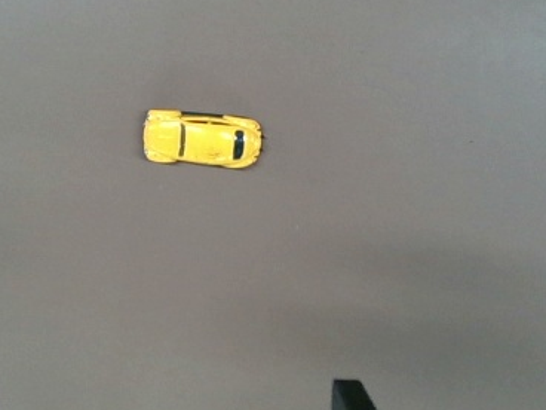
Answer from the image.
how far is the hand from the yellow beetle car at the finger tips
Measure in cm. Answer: 35.8 centimetres
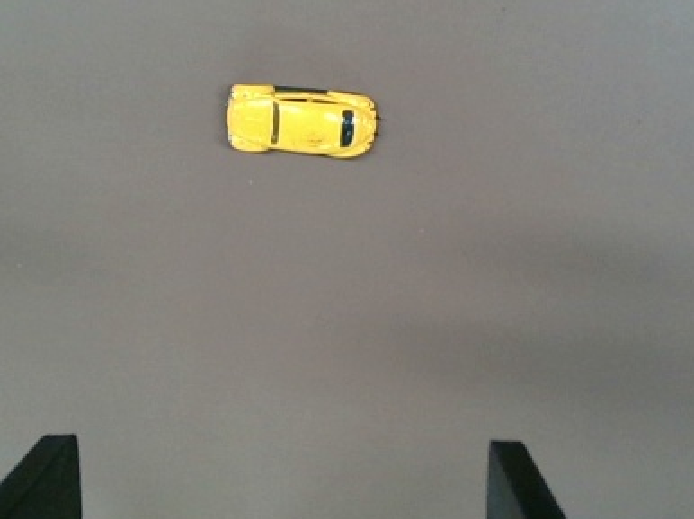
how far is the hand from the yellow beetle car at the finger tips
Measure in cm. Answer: 33.5 centimetres
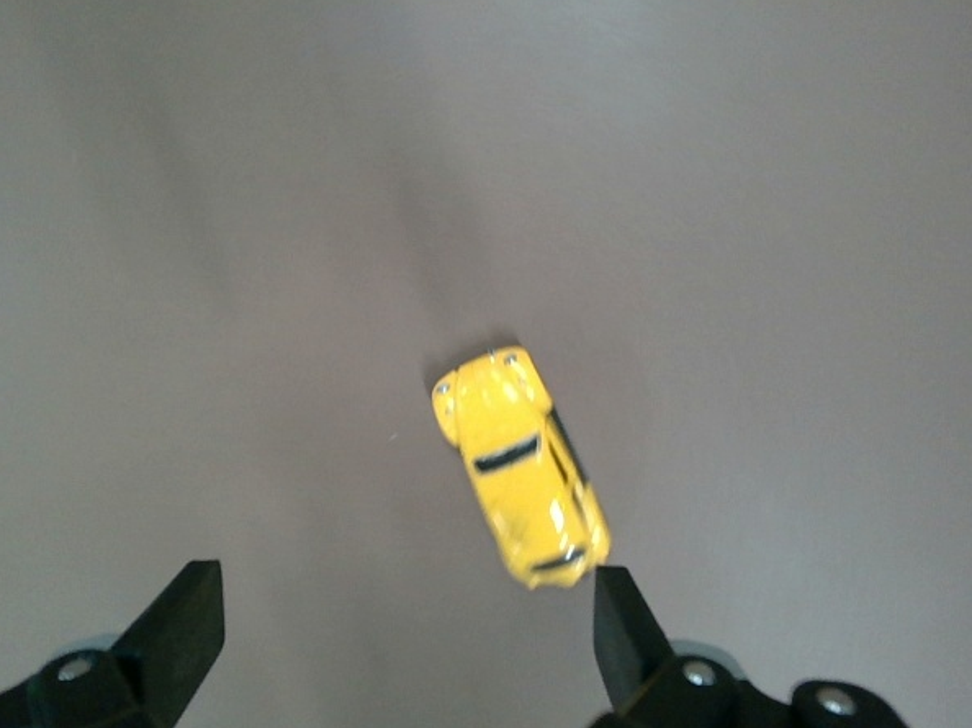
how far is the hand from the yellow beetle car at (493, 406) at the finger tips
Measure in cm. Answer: 10.2 centimetres
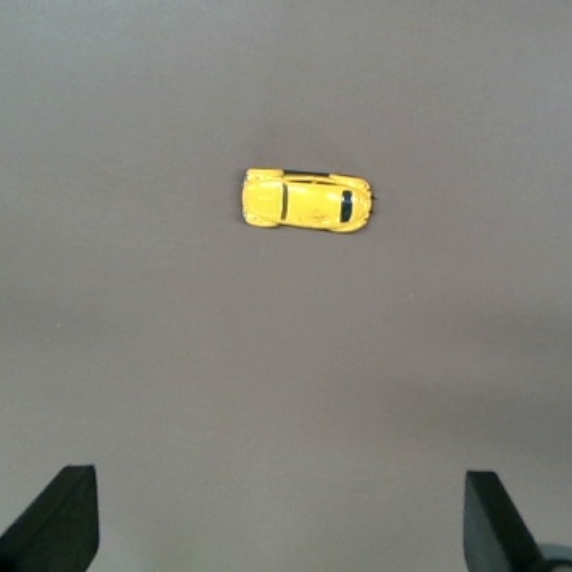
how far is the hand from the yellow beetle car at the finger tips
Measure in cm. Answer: 35.2 centimetres
